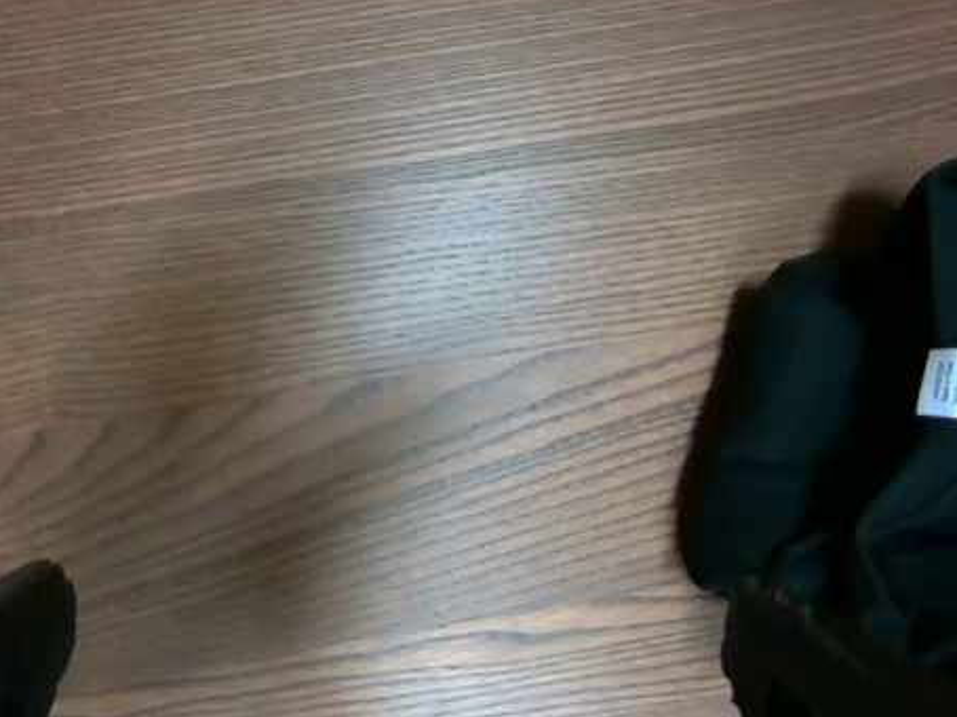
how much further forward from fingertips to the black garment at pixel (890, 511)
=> 5.0 in
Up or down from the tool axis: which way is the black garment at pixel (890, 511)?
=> down
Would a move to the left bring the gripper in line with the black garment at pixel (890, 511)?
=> nope
